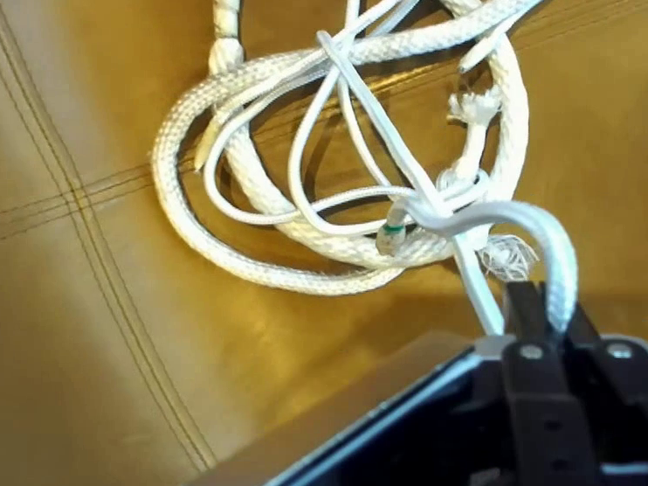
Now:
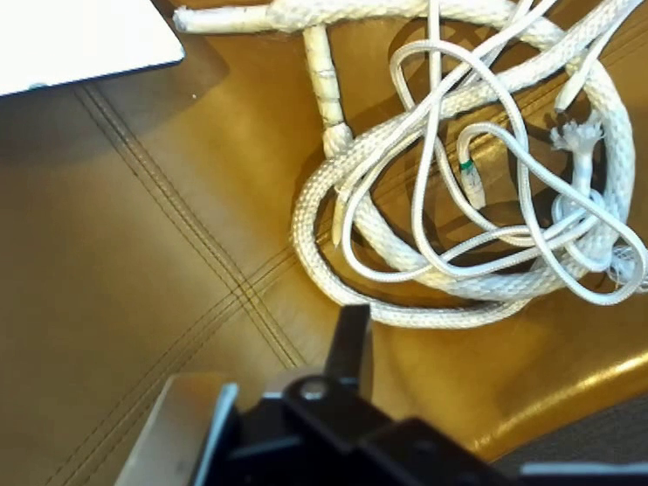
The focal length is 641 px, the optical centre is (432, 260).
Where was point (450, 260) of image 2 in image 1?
[320, 212]
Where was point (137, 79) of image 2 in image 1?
out of view
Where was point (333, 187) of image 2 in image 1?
[211, 106]
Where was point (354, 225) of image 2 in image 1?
[223, 154]
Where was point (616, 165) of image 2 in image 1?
[507, 144]
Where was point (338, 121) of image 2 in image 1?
[232, 34]
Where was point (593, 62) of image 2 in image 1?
[501, 35]
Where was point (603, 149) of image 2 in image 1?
[497, 127]
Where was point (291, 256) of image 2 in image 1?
[143, 176]
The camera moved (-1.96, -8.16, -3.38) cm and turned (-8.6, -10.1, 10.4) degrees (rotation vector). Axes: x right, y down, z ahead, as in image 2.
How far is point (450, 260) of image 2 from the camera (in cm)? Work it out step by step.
In image 1: (320, 212)
Lens distortion: small
Corrected for the turn = (320, 212) rotated by (8.6, 10.1, -10.4) degrees = (417, 126)
Shift in y = 126 - 260 = -134 px
Pixels from centre = 126 - 260 = -134 px
Depth = (focal length · move down - pixels from centre · move ahead) / shift = (641 · (-8.16) - (-134) · (-3.38)) / (-134) = (-5230.56 - 452.92) / (-134) = -5683.48 / (-134) = 42.4 cm
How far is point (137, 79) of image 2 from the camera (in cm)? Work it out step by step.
In image 1: out of view, so can't triangulate
Estimated depth ≈ 37.9 cm
